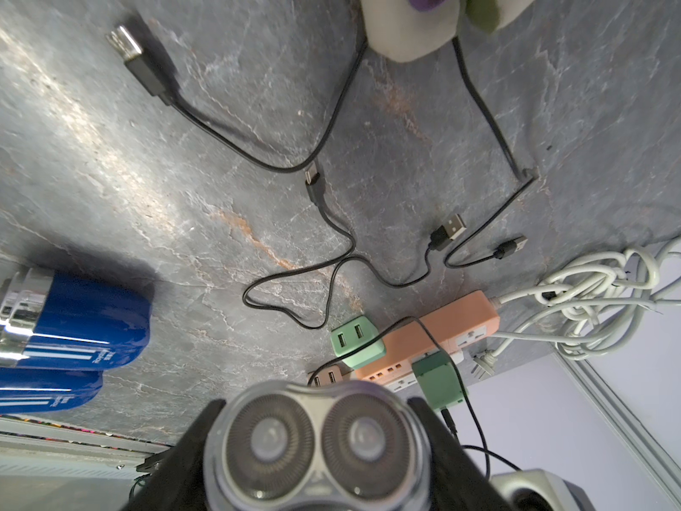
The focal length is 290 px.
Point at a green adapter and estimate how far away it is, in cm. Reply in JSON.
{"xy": [433, 369], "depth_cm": 30.2}
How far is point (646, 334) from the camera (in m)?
0.495
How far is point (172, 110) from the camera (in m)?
0.115
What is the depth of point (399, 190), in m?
0.177
